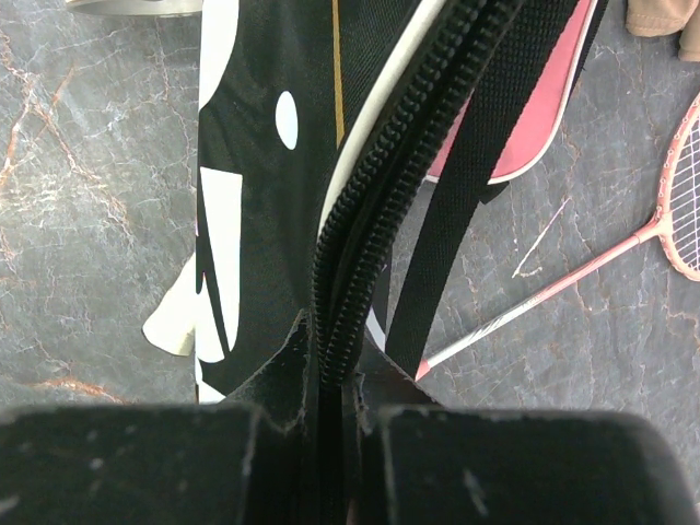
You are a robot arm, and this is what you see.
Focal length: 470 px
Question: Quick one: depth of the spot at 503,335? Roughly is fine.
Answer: About 36 cm from the camera.

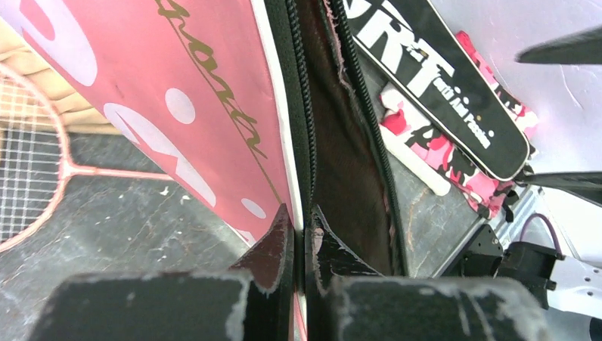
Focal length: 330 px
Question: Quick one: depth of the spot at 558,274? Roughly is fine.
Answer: About 44 cm from the camera.

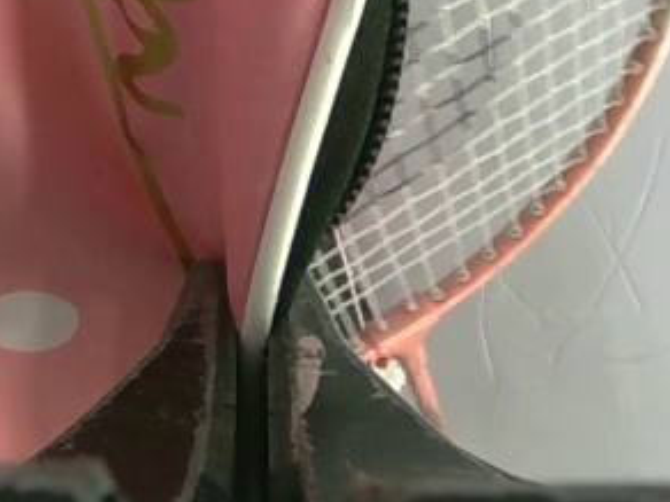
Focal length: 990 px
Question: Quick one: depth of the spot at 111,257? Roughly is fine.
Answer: About 16 cm from the camera.

